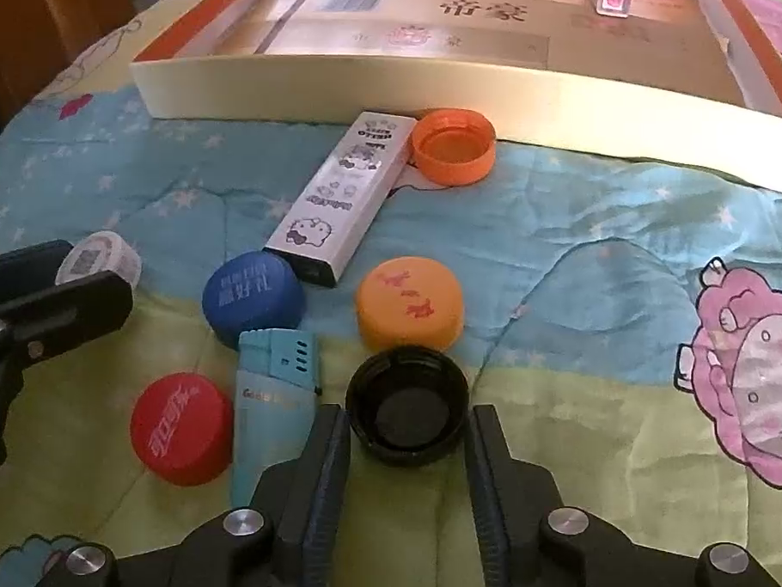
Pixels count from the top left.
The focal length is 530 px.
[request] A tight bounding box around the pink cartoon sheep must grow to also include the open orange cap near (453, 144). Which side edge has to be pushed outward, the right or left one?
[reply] left
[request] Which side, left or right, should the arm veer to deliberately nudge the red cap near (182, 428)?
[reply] left
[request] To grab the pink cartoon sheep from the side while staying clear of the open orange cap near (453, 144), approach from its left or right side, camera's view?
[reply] right
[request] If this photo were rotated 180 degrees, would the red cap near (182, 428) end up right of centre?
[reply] yes
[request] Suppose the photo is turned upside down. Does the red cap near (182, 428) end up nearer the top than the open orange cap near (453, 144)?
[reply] yes
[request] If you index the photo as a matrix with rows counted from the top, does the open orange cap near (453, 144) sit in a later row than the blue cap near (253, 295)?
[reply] no
